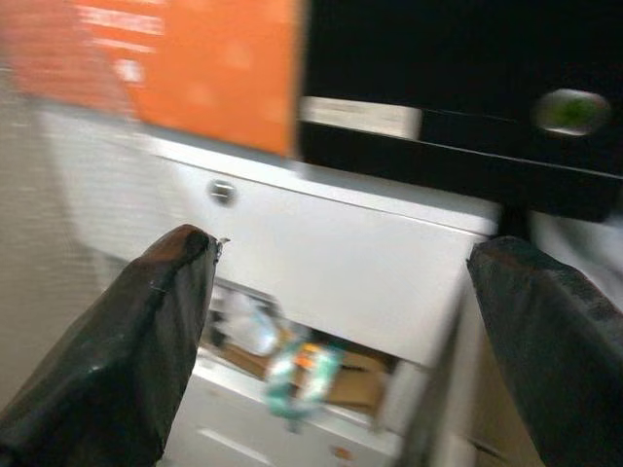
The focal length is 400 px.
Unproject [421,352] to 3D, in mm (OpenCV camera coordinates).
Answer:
(102, 114, 363)

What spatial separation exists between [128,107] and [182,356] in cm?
28.9

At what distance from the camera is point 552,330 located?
6.7cm

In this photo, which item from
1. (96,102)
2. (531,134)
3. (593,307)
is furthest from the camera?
(96,102)

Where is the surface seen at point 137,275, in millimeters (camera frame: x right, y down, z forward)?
(-31, 8, 69)

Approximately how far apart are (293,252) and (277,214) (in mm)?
39

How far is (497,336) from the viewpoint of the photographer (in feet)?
0.283

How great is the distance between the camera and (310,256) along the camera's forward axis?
0.344m

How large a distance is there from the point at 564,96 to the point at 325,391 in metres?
0.354

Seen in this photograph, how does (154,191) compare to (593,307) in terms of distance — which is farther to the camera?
(154,191)

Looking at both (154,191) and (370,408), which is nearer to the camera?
(154,191)

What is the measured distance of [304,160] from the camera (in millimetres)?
285

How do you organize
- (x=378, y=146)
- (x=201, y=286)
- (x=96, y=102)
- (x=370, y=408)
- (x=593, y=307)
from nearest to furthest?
(x=593, y=307), (x=201, y=286), (x=378, y=146), (x=96, y=102), (x=370, y=408)

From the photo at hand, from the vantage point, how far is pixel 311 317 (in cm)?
38.2

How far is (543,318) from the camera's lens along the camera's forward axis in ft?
0.228

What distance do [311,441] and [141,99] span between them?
412mm

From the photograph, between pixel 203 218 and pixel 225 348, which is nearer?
pixel 203 218

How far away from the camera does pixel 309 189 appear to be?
30.8cm

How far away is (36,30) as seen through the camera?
0.295m

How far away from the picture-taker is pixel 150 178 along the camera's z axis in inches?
13.49

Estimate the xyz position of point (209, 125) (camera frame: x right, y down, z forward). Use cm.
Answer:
(-7.8, -8.1, 29.9)

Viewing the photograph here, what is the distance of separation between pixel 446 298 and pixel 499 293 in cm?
24.9

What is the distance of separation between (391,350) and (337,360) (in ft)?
0.246
